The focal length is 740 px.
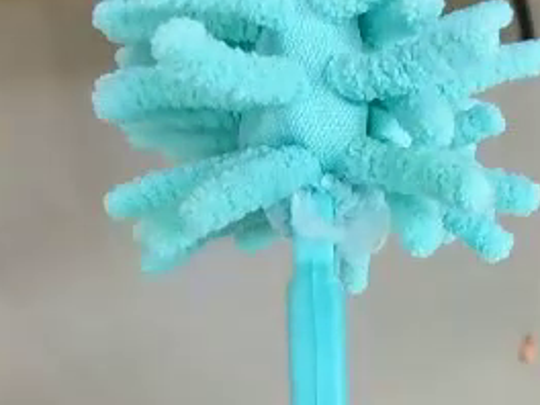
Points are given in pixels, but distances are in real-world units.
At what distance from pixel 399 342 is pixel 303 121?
1.124 ft

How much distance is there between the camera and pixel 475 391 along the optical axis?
44.2cm

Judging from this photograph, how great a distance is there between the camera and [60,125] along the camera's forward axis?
35.8 cm

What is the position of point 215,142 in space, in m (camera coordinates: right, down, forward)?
(-0.008, -0.009, 0.111)

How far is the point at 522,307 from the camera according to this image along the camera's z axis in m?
0.463

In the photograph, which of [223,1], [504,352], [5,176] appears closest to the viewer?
[223,1]

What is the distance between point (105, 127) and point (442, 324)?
228 mm

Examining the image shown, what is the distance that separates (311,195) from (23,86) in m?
0.286

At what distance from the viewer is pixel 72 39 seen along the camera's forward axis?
364 mm

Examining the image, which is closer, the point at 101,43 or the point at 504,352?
the point at 101,43

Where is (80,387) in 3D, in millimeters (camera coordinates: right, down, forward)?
(-94, 90, 350)

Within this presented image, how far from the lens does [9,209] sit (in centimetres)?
34.5

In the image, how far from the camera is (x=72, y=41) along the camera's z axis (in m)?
0.363

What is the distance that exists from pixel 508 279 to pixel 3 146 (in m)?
0.314

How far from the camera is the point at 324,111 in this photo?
0.335ft

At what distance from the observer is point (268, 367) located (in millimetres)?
390

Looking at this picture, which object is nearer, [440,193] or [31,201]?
[440,193]

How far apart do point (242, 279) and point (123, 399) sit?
3.47 inches

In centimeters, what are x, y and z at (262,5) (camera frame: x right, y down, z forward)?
(-0.1, -2.7, 9.7)

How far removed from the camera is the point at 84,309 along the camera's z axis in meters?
0.354

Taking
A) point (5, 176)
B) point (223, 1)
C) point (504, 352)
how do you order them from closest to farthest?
point (223, 1)
point (5, 176)
point (504, 352)

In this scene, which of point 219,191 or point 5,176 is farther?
point 5,176
